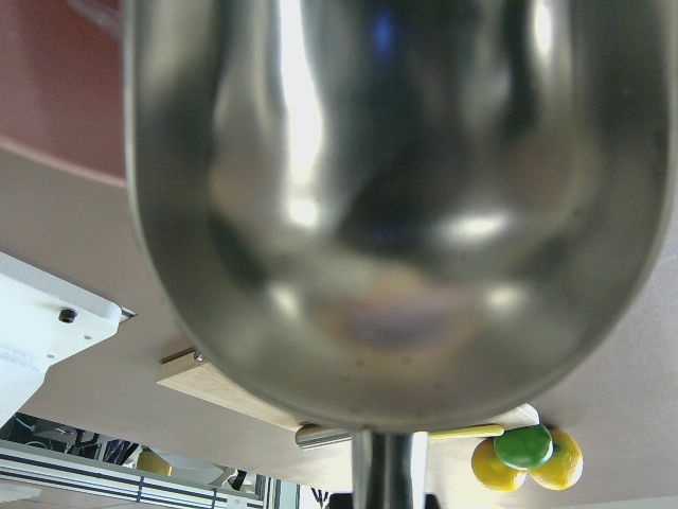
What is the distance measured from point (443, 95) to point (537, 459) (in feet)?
1.71

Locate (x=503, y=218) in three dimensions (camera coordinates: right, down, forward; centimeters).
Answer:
(4.6, -1.0, 13.7)

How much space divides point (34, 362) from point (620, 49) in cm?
46.6

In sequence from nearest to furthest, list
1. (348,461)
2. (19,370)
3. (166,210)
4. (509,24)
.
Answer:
(166,210)
(509,24)
(19,370)
(348,461)

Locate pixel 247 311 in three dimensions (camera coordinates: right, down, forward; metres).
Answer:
(-0.022, 0.014, 0.115)

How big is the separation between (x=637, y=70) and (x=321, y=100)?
0.08 metres

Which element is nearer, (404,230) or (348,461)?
(404,230)

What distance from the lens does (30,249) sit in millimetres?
312

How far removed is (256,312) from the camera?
118 mm

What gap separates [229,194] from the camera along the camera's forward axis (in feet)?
0.42

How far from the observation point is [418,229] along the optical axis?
0.14 metres

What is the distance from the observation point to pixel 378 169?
0.14 metres

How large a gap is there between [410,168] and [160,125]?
0.07 metres

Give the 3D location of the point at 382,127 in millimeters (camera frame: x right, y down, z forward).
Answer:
(12, -35, 137)

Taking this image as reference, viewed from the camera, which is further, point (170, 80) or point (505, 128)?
point (505, 128)

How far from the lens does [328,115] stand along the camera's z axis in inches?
5.40

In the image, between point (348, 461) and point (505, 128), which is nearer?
point (505, 128)

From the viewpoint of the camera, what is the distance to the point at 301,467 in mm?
783

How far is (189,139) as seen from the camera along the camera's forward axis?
114 millimetres

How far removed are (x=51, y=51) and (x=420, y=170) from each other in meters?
0.11

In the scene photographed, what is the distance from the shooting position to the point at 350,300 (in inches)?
5.19

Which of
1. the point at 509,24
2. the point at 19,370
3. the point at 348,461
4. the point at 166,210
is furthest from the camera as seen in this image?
the point at 348,461

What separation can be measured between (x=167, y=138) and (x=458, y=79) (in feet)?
0.26
